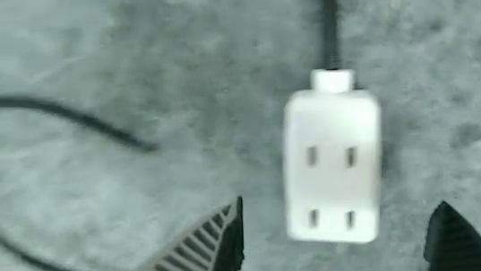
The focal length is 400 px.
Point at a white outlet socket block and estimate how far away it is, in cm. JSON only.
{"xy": [331, 167], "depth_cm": 14.4}
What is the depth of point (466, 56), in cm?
13.5
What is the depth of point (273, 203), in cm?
15.9
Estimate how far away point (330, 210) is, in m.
0.150
